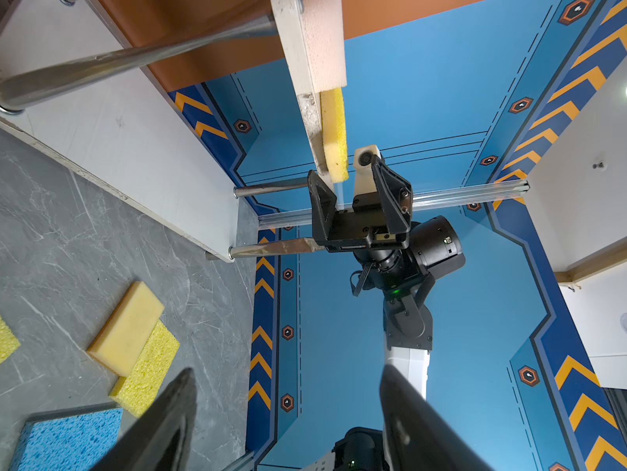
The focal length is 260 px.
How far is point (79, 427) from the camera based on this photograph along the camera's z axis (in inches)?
12.05

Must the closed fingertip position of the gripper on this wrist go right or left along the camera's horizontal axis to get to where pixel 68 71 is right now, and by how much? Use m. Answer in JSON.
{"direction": "left", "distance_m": 0.192}

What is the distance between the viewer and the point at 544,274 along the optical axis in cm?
85.9

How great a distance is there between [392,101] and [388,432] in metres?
0.678

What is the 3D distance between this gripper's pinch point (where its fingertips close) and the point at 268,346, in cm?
89.2

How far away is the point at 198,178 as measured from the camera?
0.527m

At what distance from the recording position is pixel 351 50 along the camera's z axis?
1.744ft

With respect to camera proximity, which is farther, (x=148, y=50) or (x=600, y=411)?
(x=600, y=411)

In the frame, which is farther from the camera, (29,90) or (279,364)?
(279,364)

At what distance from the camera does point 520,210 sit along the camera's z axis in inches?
37.22

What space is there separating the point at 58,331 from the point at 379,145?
77.4 centimetres

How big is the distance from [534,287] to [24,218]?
115.1 cm

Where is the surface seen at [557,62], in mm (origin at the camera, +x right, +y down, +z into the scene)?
(496, -332, 585)

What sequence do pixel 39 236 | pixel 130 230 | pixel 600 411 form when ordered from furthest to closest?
pixel 600 411 > pixel 130 230 > pixel 39 236

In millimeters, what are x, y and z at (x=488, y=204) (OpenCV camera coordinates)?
(597, -101, 971)

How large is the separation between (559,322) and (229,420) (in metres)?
0.938

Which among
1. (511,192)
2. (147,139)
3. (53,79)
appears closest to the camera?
(53,79)

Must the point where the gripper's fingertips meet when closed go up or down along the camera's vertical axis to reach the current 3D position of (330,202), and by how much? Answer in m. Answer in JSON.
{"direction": "up", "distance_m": 0.088}

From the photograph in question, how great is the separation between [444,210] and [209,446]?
96.7 centimetres

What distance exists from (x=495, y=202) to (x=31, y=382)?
1198mm

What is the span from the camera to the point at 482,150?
81.4 cm

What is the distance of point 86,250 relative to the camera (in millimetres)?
344

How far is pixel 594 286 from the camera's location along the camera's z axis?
213.4 centimetres

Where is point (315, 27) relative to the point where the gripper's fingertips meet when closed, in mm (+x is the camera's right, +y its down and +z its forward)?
(11, -189, 94)

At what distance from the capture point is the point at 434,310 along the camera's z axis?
871 millimetres

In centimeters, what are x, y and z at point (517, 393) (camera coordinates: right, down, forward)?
(53.3, 38.9, 76.0)

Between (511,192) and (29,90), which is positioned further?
(511,192)
